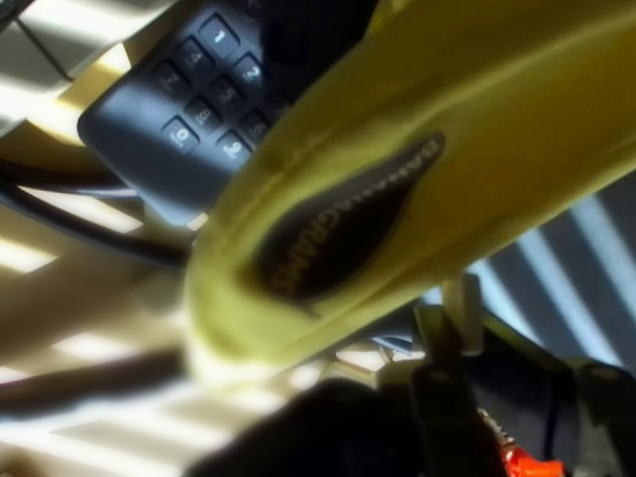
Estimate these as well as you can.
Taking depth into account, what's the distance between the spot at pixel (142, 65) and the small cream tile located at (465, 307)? distance from the spot at pixel (142, 65) to the small cream tile located at (465, 307) is roughly 113 millimeters
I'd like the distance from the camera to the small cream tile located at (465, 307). The depth at the small cream tile located at (465, 307) is 154 millimeters.
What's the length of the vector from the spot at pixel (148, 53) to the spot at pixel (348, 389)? Going straight from the spot at pixel (148, 53) to the spot at pixel (348, 389) covers 119 millimeters.
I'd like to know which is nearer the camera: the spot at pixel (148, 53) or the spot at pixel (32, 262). Of the spot at pixel (148, 53) and the spot at pixel (32, 262), nearest the camera position is the spot at pixel (148, 53).
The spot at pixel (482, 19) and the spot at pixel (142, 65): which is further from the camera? Between the spot at pixel (482, 19) and the spot at pixel (142, 65), the one lying at greater depth is the spot at pixel (142, 65).
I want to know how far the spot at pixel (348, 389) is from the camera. Along the camera's viewing axis, the spot at pixel (348, 389) is 119 millimeters out.
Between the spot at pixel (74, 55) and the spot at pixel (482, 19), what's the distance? The real-world distance between the spot at pixel (74, 55) and the spot at pixel (482, 19) is approximately 108 millimeters.
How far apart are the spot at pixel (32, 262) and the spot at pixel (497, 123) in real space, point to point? The distance from the spot at pixel (32, 262) to the spot at pixel (497, 123) is 179 millimeters.
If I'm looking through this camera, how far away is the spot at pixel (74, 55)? Relative to the camera, the spot at pixel (74, 55) sits at a depth of 180 millimeters.
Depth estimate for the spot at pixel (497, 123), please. Seen from the camera, the spot at pixel (497, 123) lies at a depth of 146 millimeters.
